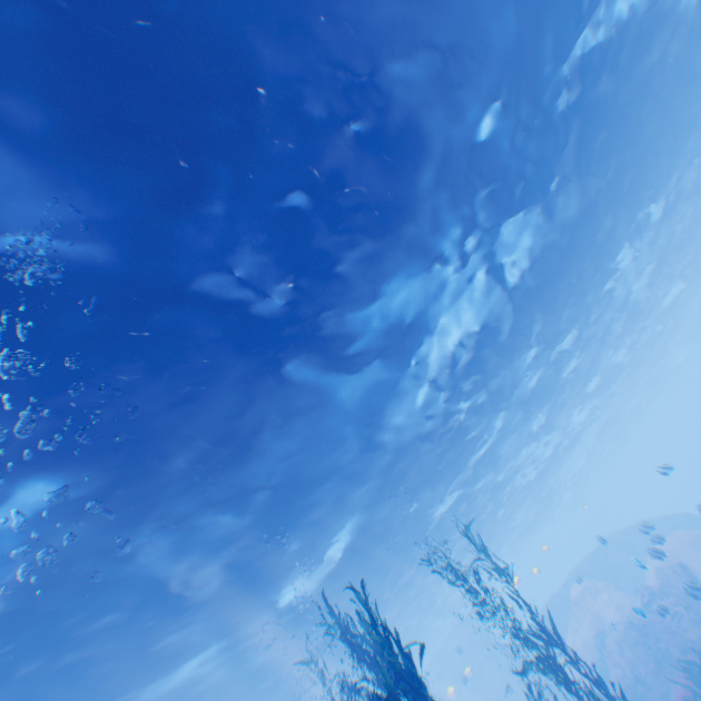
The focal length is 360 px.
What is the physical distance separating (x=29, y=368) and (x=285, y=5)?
26.6ft

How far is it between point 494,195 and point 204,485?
510 inches

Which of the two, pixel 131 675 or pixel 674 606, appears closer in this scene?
pixel 131 675

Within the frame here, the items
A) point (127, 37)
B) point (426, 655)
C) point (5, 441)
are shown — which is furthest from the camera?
point (426, 655)

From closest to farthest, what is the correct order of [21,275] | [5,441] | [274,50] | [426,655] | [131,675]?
[21,275]
[274,50]
[5,441]
[131,675]
[426,655]

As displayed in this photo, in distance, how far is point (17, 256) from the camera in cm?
585

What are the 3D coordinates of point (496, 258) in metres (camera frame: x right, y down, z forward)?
(5.57, -3.50, 13.52)

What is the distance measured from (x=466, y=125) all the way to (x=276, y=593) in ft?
63.5

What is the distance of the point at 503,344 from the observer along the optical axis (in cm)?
1715

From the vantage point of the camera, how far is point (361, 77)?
24.9 ft

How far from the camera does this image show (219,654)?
15.7 meters

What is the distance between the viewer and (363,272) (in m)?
10.1

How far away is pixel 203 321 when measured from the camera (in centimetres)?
815

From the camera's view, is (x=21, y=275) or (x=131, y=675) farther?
(x=131, y=675)

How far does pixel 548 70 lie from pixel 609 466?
6855 centimetres

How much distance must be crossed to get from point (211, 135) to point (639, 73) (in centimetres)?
1607

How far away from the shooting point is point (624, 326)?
27187 millimetres

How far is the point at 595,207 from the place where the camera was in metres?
16.0

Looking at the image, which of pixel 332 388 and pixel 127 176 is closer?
pixel 127 176

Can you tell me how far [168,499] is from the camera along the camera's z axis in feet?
32.8

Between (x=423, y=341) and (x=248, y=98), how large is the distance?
924 cm

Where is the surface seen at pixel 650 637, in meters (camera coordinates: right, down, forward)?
(14.97, 14.29, 17.81)

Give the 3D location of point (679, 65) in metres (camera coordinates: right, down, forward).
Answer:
(13.34, -11.58, 14.39)
